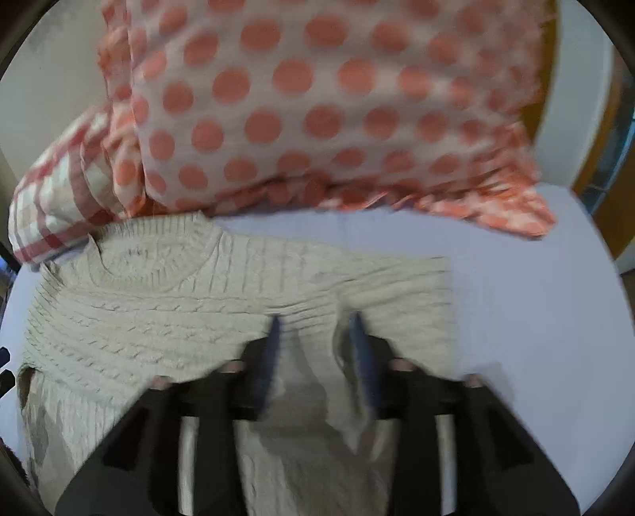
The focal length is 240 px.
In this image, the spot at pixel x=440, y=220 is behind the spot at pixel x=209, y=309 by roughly 4 centimeters.
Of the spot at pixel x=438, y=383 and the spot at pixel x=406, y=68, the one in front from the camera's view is the spot at pixel x=438, y=383.
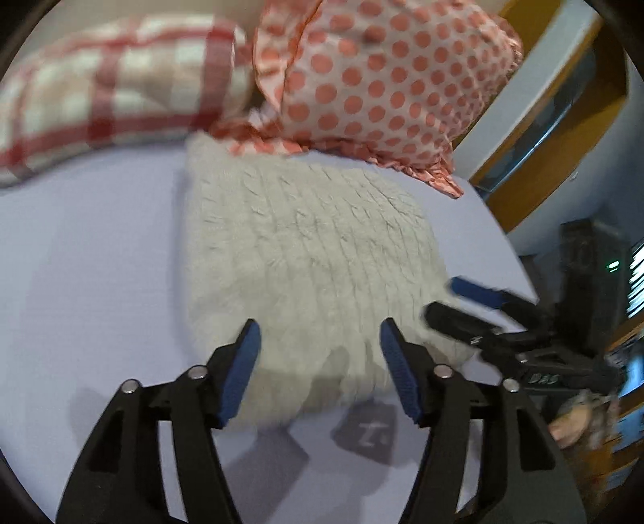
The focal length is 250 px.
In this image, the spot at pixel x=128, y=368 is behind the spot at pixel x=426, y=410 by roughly 6 centimeters.
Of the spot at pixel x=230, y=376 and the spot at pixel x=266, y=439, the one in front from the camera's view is the spot at pixel x=230, y=376.
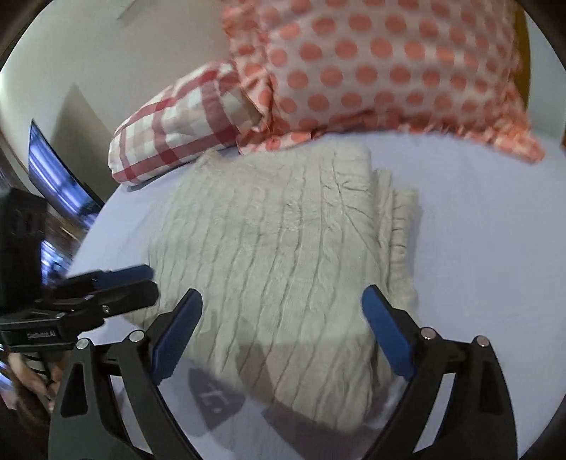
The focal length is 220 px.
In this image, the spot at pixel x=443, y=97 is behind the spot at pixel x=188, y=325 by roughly 9 centimeters.
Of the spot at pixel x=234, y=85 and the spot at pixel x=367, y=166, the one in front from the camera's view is the spot at pixel x=367, y=166.
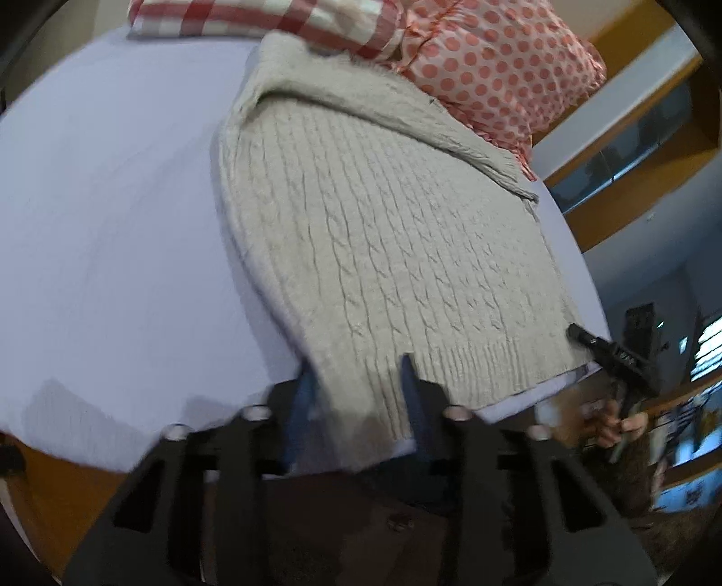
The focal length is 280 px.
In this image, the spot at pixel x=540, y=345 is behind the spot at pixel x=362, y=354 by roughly 9 centimeters.
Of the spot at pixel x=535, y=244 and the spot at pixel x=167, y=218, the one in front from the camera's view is the spot at pixel x=167, y=218.
